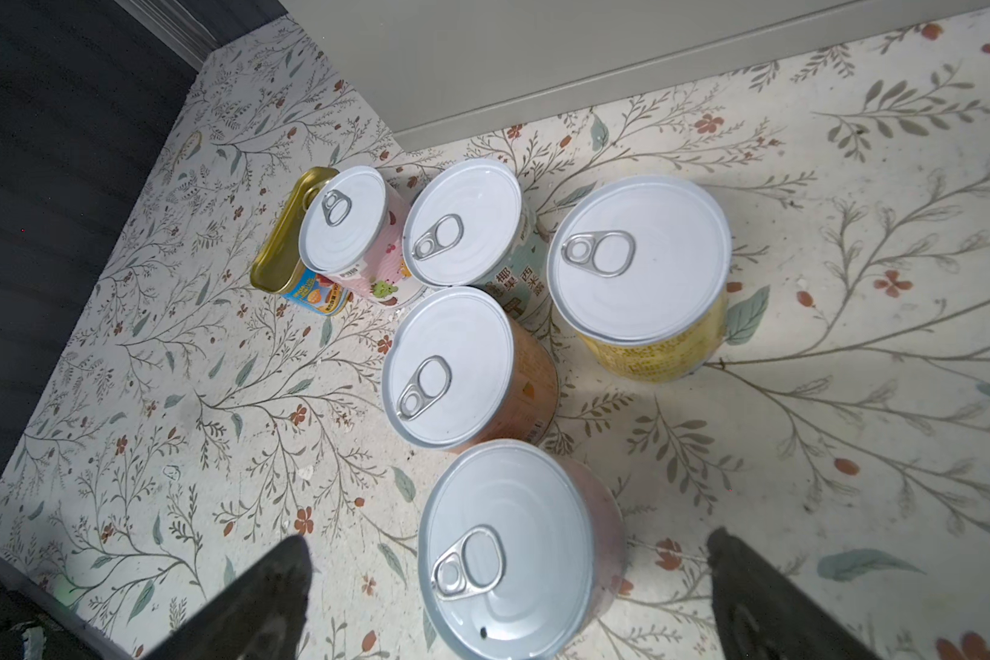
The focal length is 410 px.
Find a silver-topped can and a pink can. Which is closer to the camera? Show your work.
Silver-topped can: pixel (467, 372), depth ~ 18.9 cm
Pink can: pixel (354, 219), depth ~ 26.5 cm
Depths: 18.9 < 26.5
Closer: silver-topped can
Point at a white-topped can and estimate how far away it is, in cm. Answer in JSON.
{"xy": [519, 534], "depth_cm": 15.5}
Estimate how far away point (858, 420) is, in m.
0.170
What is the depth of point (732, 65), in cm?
24.9
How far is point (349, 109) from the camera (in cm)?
43.2
